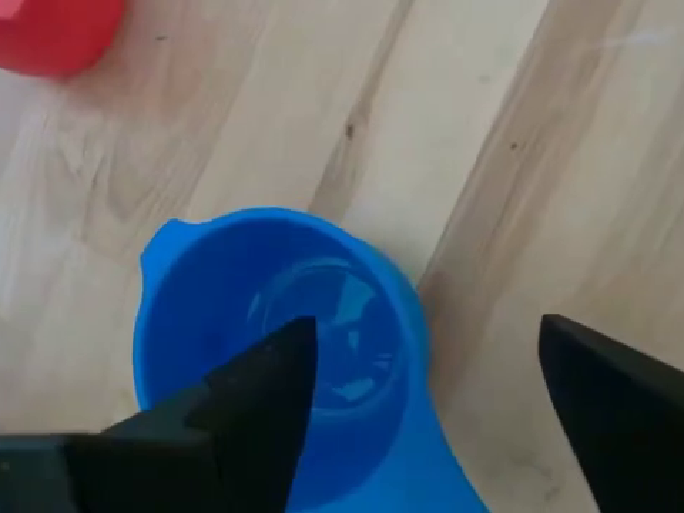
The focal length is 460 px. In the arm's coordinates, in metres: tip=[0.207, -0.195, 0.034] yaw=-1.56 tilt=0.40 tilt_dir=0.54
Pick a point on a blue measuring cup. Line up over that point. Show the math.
Blue measuring cup: at (355, 342)
Going straight down, the gripper lands at: (445, 319)
Gap right in the image ≈ -0.028 m
Gap up in the image ≈ -0.008 m
Image right, in the arm's axes = (cos(yaw), sin(yaw)) = (cos(-1.56), sin(-1.56)) = (0.011, -1.000)
Image up, in the arm's axes = (-sin(yaw), cos(yaw)) = (1.000, 0.011)
Move = gap right × image right + gap up × image up = -0.028 × (0.011, -1.000) + (-0.008) × (1.000, 0.011) = (-0.008, 0.028) m
Target = tip + move = (0.207, -0.195) + (-0.008, 0.028) = (0.199, -0.167) m
Distance to move = √((-0.008)² + 0.028²) = 0.029 m
Lined up already (within 0.02 m)? 0.029 ≥ 0.02, so no
